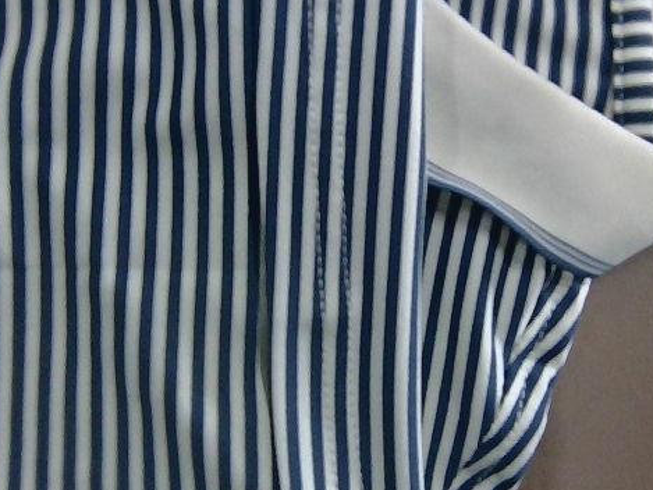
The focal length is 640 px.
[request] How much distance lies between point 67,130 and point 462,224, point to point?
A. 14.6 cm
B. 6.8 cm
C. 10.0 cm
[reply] C.
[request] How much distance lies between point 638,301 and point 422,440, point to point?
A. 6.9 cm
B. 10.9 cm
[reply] A.
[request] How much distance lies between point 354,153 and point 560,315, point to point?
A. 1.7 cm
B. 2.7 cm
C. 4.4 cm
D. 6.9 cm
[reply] D.
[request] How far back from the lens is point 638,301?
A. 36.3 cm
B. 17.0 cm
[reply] B.
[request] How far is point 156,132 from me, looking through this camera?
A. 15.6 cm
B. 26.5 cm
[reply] A.
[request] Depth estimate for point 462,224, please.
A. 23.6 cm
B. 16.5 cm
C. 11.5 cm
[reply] B.
